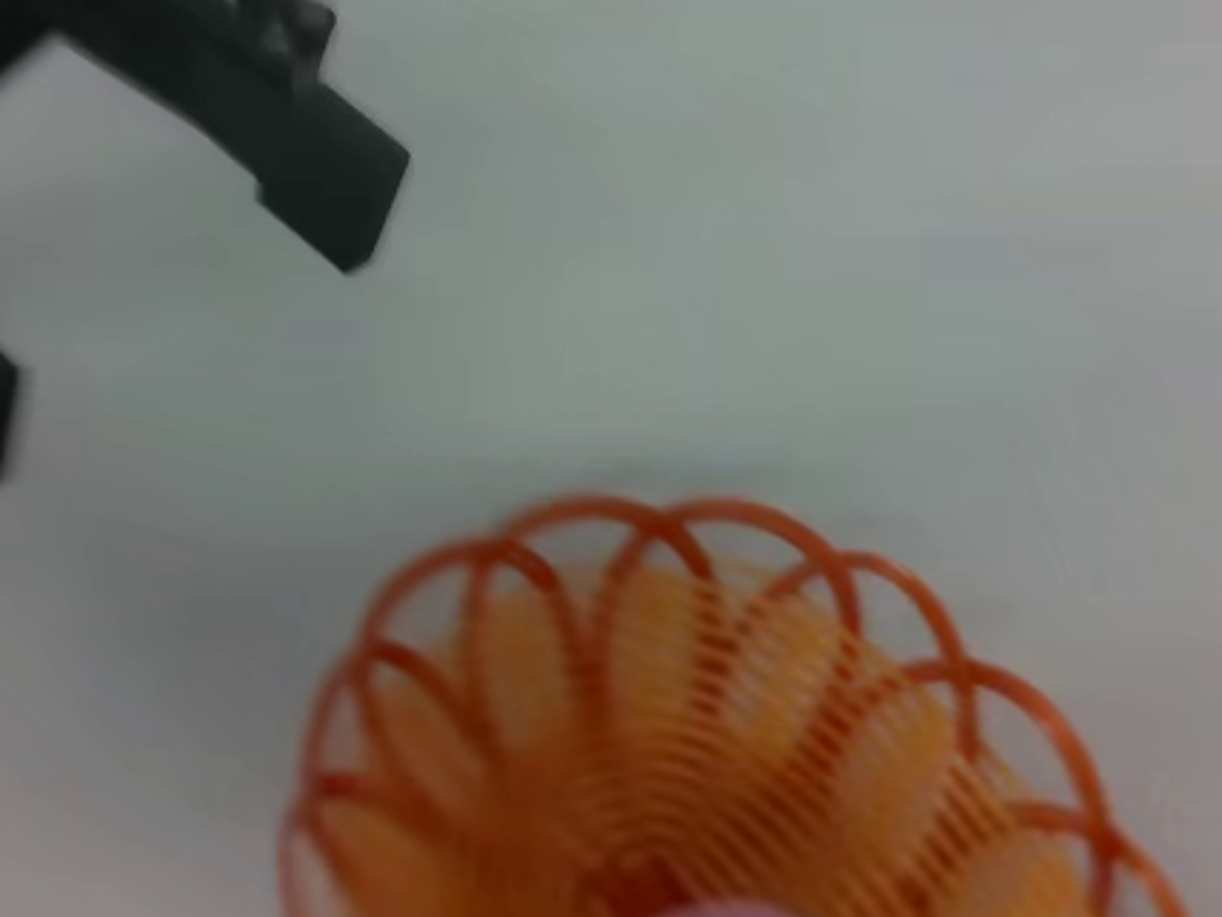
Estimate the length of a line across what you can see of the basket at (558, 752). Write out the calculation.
True size ~ 14.2 cm
Edge pixels: (301, 774), (1094, 774)
Size in the image = 1094 - 301 = 793 px
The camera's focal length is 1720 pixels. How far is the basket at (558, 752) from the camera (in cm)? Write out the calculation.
Distance from the camera = focal length * true size / size in the image = 1720 * 14.2 / 793 = 30.8 cm
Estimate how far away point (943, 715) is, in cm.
31.6
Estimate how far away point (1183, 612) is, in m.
0.338
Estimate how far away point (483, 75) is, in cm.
45.0
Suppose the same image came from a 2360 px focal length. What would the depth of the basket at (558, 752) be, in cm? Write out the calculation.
Distance from the camera = focal length * true size / size in the image = 2360 * 14.2 / 793 = 42.3 cm
